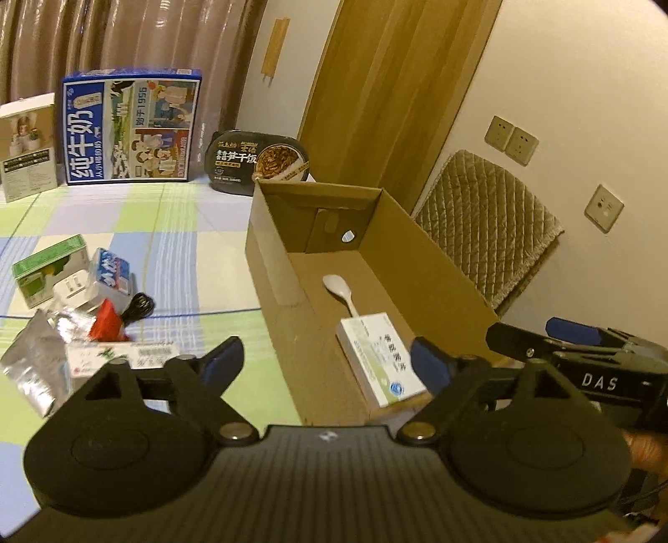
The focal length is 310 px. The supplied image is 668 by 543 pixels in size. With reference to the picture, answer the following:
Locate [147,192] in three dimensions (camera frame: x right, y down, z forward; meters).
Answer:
(-0.353, -0.143, 0.523)

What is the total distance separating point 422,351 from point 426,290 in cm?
31.1

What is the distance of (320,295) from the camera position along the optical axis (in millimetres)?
458

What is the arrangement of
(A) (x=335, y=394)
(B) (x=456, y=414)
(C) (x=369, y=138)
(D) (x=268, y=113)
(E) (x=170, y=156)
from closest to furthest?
(B) (x=456, y=414) < (A) (x=335, y=394) < (E) (x=170, y=156) < (C) (x=369, y=138) < (D) (x=268, y=113)

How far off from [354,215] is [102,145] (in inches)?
19.67

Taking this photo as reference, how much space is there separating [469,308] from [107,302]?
1.346ft

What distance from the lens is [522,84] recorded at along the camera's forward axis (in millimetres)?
651

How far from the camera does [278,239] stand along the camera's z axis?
1.035 ft

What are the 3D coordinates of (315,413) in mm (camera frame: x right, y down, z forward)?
(-12, 133, 260)

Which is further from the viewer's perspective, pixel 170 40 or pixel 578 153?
pixel 170 40

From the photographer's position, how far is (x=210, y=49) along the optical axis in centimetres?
106.9

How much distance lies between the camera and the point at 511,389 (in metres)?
0.079

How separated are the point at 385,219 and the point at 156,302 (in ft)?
1.191

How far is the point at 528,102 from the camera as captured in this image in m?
0.649

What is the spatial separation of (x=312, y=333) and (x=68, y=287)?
308 mm

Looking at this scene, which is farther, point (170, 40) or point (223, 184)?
point (170, 40)

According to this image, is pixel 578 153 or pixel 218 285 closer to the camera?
pixel 218 285

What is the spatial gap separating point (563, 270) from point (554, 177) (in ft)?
0.793

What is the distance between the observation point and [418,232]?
43.0 centimetres

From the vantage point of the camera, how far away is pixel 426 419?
64mm

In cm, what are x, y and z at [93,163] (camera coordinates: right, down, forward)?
(-46.1, -20.1, 46.1)

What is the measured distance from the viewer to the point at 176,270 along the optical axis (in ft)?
1.338

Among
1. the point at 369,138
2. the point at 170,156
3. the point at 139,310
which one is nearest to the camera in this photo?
the point at 139,310
